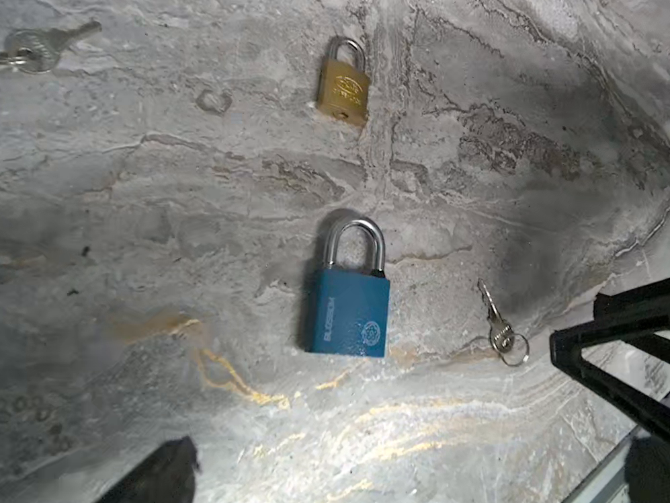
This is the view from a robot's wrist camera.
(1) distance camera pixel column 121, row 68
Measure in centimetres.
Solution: about 19.6 cm
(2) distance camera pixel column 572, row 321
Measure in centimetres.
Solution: about 28.6 cm
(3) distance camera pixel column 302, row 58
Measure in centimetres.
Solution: about 22.9 cm
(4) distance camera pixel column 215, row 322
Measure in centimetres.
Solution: about 19.8 cm
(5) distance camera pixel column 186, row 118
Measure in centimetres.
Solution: about 20.3 cm
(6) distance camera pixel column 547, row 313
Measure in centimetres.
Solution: about 27.7 cm
